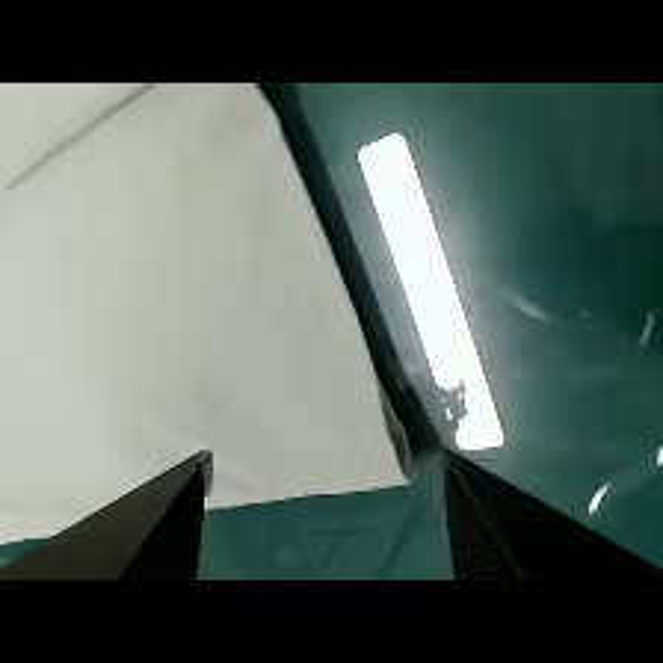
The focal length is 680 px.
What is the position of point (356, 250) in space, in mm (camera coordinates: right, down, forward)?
(26, -45, 259)

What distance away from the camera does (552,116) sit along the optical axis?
0.213m

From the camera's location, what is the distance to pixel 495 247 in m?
0.234

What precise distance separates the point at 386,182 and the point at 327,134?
1.11 inches

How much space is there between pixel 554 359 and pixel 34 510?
1.053 ft

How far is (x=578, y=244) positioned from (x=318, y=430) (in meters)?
0.129

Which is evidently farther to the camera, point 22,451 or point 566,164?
point 22,451

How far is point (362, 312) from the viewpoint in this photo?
0.875ft

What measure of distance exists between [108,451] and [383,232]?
0.654ft

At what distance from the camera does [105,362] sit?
0.343 meters

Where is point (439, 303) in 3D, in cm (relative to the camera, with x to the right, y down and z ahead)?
(5.6, -2.4, 25.1)

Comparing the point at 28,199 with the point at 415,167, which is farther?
the point at 28,199

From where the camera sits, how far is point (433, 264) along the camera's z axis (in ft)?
0.810

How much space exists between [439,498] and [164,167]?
17.9cm

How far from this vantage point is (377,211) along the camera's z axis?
0.249 meters

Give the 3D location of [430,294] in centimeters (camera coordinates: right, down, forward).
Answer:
(5.3, -2.7, 25.1)

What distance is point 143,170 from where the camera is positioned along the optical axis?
28.9cm

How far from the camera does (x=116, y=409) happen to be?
0.351 meters

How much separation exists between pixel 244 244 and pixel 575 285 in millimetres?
128

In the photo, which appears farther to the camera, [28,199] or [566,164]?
[28,199]

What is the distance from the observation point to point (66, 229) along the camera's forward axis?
323 millimetres
